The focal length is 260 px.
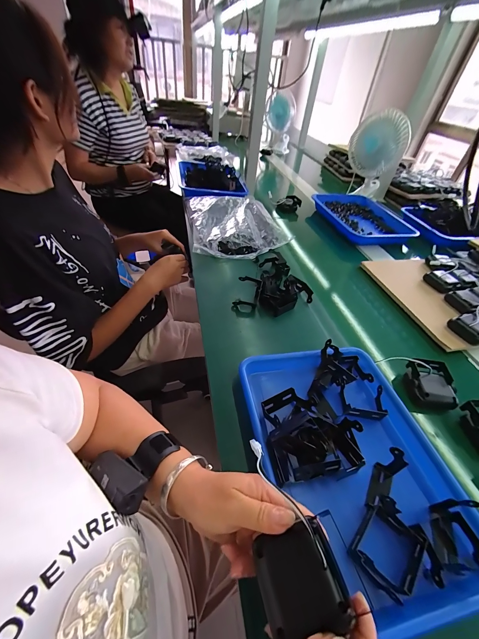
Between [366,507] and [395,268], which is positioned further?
[395,268]

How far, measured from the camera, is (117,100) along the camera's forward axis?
1.26m

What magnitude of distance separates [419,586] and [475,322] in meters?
0.51

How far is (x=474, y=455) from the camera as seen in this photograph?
0.42 metres

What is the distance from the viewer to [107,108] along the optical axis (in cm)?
124.7

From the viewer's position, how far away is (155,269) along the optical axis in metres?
0.67

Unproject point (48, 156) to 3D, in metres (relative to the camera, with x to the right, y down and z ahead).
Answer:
(-0.376, -0.322, 0.512)

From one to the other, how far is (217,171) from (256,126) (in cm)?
23.2

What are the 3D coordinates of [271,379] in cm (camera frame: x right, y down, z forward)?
(5.5, 10.4, 45.4)

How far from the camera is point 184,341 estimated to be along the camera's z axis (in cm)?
78.0

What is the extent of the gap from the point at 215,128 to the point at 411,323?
6.461 feet

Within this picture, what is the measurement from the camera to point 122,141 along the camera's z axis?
132.5 cm

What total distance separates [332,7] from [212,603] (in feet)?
5.56

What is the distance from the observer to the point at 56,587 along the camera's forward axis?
0.17 metres

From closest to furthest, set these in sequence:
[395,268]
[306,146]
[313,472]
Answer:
[313,472] < [395,268] < [306,146]

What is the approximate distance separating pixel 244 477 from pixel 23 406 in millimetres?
201

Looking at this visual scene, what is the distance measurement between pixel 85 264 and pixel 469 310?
0.90 m

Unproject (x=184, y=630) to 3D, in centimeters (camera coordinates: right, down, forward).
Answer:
(-6.7, 37.7, 31.4)

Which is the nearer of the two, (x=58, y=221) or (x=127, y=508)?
(x=127, y=508)

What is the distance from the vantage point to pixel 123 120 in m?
1.31

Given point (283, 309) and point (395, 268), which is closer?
point (283, 309)

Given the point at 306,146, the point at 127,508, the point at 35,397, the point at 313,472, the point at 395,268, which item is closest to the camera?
the point at 35,397

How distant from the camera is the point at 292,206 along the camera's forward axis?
40.57 inches
